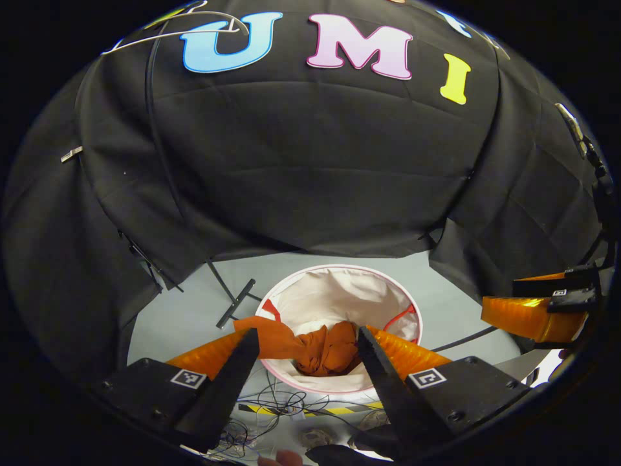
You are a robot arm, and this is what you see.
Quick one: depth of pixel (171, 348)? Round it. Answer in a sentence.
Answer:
It's roughly 74 centimeters from the lens.
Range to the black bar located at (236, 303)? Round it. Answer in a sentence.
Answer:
The camera is 90 centimeters from the black bar located at (236, 303).
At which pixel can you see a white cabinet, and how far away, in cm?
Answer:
I'd need a view that shows the white cabinet, and this one doesn't.
